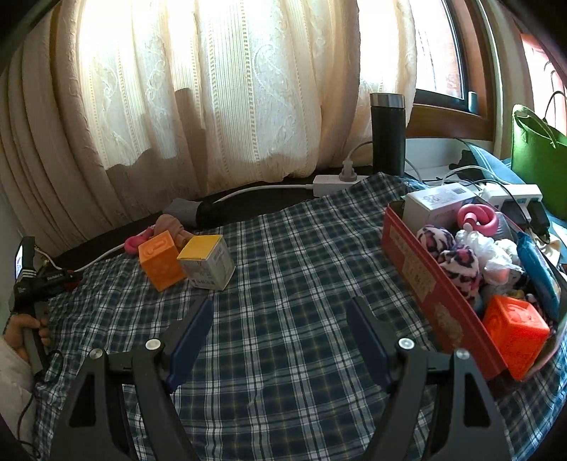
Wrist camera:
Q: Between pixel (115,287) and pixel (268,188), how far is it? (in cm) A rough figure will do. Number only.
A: 35
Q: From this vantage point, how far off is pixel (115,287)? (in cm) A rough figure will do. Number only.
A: 28
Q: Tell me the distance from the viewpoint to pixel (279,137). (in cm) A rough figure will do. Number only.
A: 37
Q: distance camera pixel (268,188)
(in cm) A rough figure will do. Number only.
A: 44
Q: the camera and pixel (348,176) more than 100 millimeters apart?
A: yes
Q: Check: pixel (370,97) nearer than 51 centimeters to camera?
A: yes
